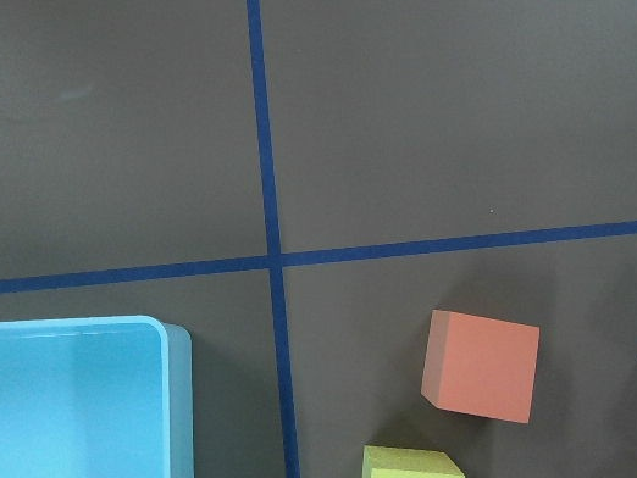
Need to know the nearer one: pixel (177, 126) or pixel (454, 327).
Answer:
pixel (454, 327)
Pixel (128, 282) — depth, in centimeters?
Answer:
42.8 cm
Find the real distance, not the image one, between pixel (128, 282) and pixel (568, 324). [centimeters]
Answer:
33.3 cm
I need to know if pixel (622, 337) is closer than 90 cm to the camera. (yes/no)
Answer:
yes
